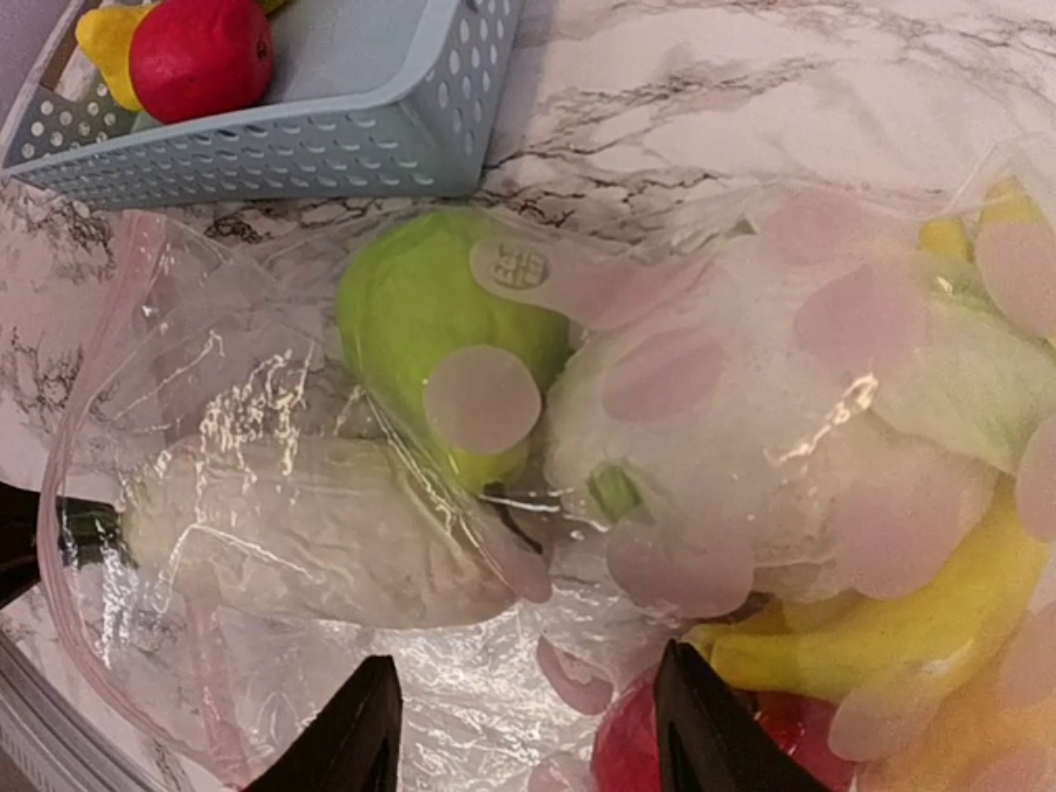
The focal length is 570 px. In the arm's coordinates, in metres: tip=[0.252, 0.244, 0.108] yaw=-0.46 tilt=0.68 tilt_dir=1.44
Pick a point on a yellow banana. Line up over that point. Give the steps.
Yellow banana: pixel (951, 626)
Where the gripper would land: (594, 586)
Error right in the image ≈ 0.083 m
Error up in the image ≈ 0.003 m
Image right, in the arm's axes = (cos(yaw), sin(yaw)) = (cos(-0.46), sin(-0.46)) = (0.896, -0.444)
Image up, in the arm's axes = (-sin(yaw), cos(yaw)) = (0.444, 0.896)
Move = error right · image right + error up · image up = 0.083 · (0.896, -0.444) + 0.003 · (0.444, 0.896) = (0.076, -0.034) m
Goal = tip + move = (0.252, 0.244) + (0.076, -0.034) = (0.328, 0.210) m
Length of the move = √(0.076² + (-0.034)²) = 0.083 m
Lined up to begin with (within 0.02 m)? 0.083 ≥ 0.02, so no
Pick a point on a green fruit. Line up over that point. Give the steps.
Green fruit: pixel (413, 304)
Where the gripper would land: (594, 586)
Error right in the image ≈ -0.034 m
Error up in the image ≈ 0.079 m
Image right, in the arm's axes = (cos(yaw), sin(yaw)) = (cos(-0.46), sin(-0.46)) = (0.896, -0.444)
Image up, in the arm's axes = (-sin(yaw), cos(yaw)) = (0.444, 0.896)
Move = error right · image right + error up · image up = -0.034 · (0.896, -0.444) + 0.079 · (0.444, 0.896) = (0.005, 0.086) m
Goal = tip + move = (0.252, 0.244) + (0.005, 0.086) = (0.257, 0.330) m
Length of the move = √(0.005² + 0.086²) = 0.086 m
Lined up to begin with (within 0.02 m)? 0.086 ≥ 0.02, so no
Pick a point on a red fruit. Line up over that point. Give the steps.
Red fruit: pixel (203, 53)
Where the gripper would land: (594, 586)
Error right in the image ≈ -0.159 m
Error up in the image ≈ 0.225 m
Image right, in the arm's axes = (cos(yaw), sin(yaw)) = (cos(-0.46), sin(-0.46)) = (0.896, -0.444)
Image up, in the arm's axes = (-sin(yaw), cos(yaw)) = (0.444, 0.896)
Move = error right · image right + error up · image up = -0.159 · (0.896, -0.444) + 0.225 · (0.444, 0.896) = (-0.043, 0.272) m
Goal = tip + move = (0.252, 0.244) + (-0.043, 0.272) = (0.209, 0.516) m
Length of the move = √((-0.043)² + 0.272²) = 0.275 m
Lined up to begin with (within 0.02 m)? 0.275 ≥ 0.02, so no
